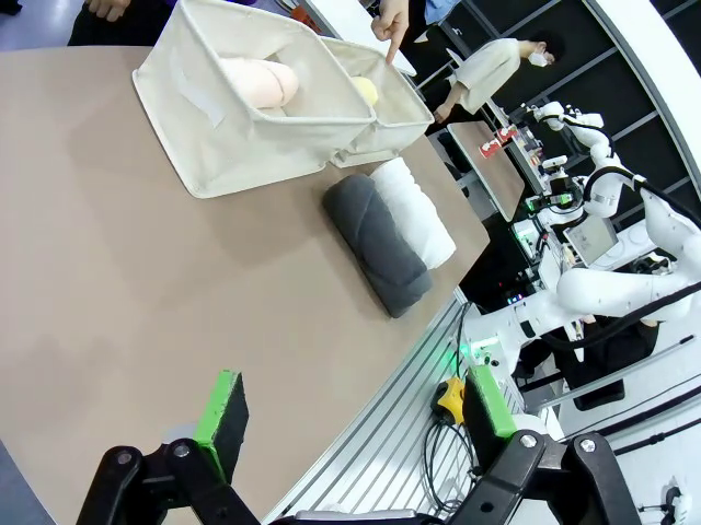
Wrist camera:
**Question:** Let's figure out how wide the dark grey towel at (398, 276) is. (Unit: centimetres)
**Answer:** 7.1

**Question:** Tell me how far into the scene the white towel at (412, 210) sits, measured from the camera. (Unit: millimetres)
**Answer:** 684

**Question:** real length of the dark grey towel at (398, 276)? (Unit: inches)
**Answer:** 8.2

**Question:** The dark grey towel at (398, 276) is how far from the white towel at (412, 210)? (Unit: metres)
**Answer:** 0.169

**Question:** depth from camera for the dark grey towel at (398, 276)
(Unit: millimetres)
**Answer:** 564

